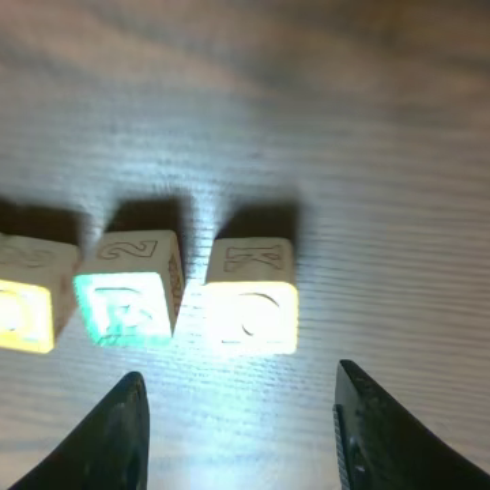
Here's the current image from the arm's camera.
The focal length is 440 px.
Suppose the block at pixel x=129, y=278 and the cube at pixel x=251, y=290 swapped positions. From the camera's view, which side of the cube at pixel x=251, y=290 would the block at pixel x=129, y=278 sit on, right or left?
right

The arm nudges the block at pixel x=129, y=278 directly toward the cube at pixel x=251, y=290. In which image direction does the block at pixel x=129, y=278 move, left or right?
right

